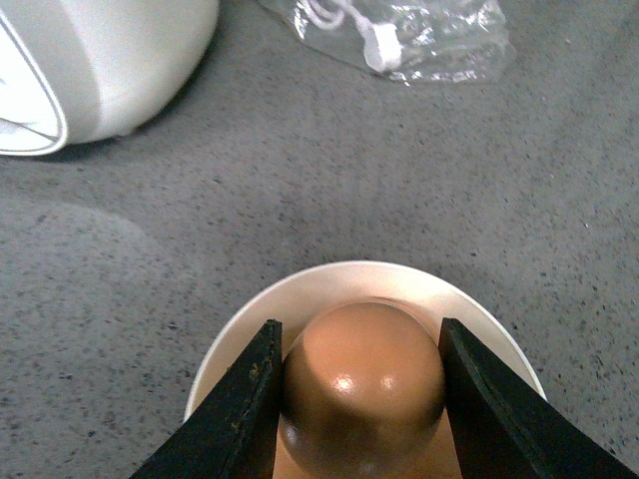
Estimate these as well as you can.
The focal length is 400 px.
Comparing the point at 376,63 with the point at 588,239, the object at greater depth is the point at 376,63.
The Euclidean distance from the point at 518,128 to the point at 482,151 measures 3.6 cm.
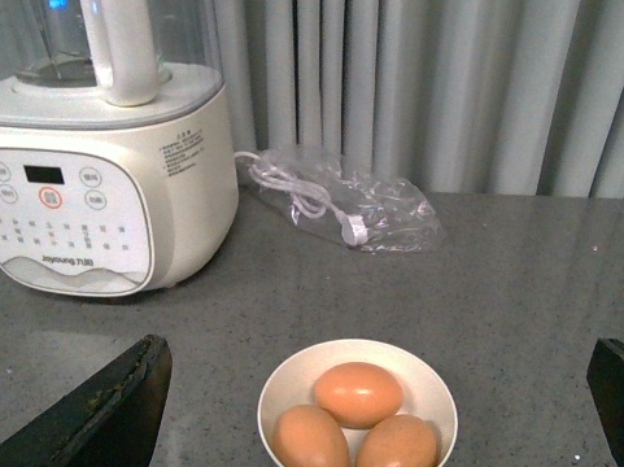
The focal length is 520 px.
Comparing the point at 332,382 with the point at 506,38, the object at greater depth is the point at 506,38.
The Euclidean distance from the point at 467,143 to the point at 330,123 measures 17.6 cm.
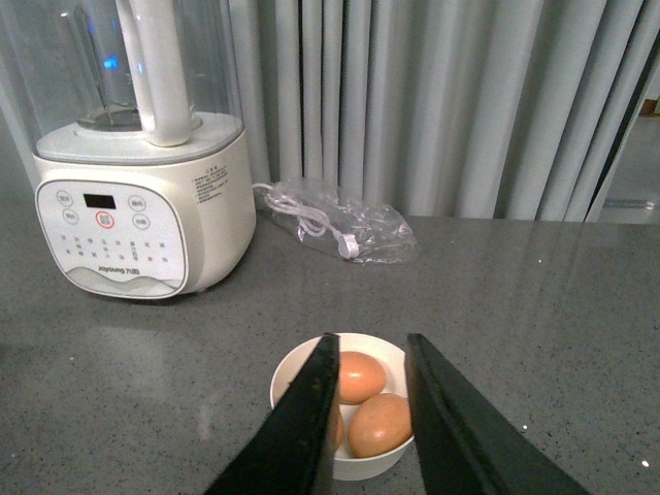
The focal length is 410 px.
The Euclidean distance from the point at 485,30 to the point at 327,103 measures 23.5 cm.
